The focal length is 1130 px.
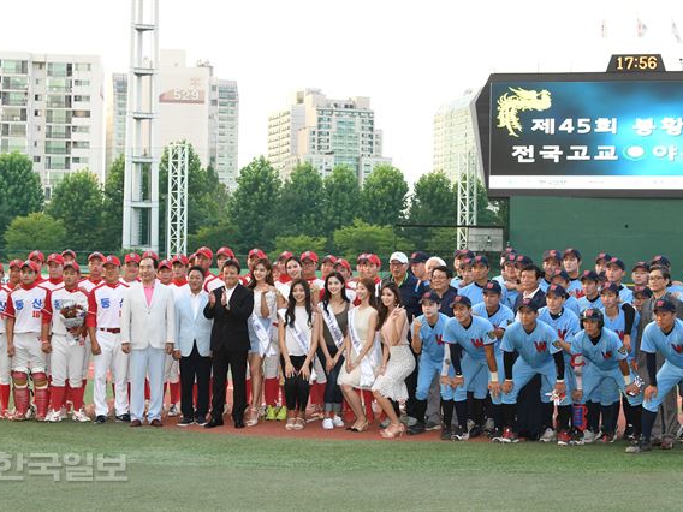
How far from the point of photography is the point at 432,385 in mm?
11186

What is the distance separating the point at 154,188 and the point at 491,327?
38338 mm

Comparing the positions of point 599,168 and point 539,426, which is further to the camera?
point 599,168

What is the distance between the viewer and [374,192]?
6867 cm

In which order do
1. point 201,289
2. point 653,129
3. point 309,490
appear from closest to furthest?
point 309,490, point 201,289, point 653,129

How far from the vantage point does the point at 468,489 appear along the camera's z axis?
315 inches

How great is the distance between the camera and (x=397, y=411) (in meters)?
11.3

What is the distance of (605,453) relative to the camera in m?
9.71

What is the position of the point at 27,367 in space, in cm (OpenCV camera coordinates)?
(-318, 112, 1141)

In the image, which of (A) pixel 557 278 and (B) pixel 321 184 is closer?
(A) pixel 557 278

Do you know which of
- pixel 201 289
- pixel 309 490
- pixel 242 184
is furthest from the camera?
pixel 242 184

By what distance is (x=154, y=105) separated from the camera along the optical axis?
4806 centimetres

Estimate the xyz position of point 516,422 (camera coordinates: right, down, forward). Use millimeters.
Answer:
(1623, 1545, 10421)

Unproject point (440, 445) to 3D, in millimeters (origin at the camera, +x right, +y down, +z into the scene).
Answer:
(897, 1712, 10163)

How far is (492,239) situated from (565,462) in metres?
18.6

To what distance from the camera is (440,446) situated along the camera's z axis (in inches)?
397

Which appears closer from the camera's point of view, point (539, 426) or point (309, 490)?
point (309, 490)

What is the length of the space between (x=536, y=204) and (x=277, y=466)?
1759 centimetres

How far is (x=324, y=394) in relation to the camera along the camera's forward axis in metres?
11.7

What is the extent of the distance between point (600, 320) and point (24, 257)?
35176mm

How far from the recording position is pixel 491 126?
24357 millimetres

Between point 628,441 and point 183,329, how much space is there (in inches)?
177

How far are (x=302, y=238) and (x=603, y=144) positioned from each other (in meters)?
40.2
